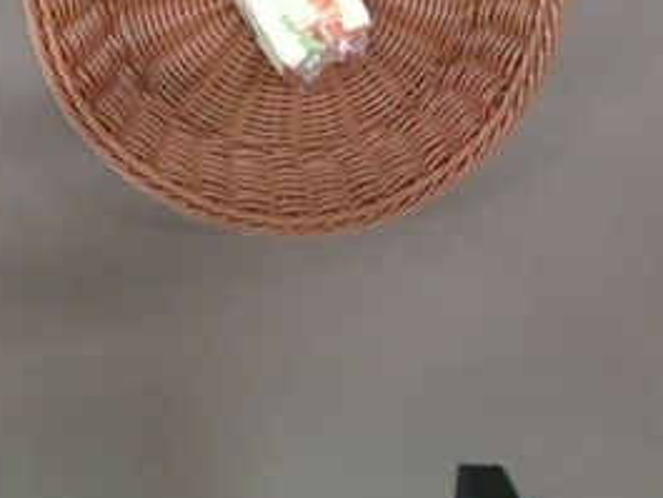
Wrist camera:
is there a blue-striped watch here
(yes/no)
no
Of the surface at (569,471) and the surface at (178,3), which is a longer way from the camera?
surface at (569,471)
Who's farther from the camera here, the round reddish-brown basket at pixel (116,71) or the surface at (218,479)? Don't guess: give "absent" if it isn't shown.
surface at (218,479)
